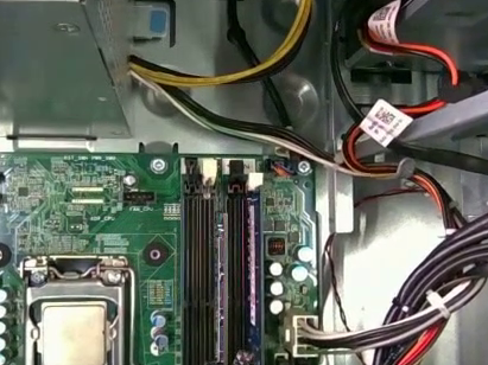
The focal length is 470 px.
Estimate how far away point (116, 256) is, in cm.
22.5
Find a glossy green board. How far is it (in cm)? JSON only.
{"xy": [93, 205], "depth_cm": 22.8}
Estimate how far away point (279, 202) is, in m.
0.234
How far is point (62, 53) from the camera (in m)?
0.120
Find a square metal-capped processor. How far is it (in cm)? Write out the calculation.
Pixel: (74, 337)
Edges: (38, 339), (105, 335)
Apparent size = √((105 - 38)² + (339 - 335)²) = 67 px
Actual size ≈ 3.1 cm
Distance from the camera = focal length · actual size / apparent size = 470 · 3.1 / 67 = 21.7 cm
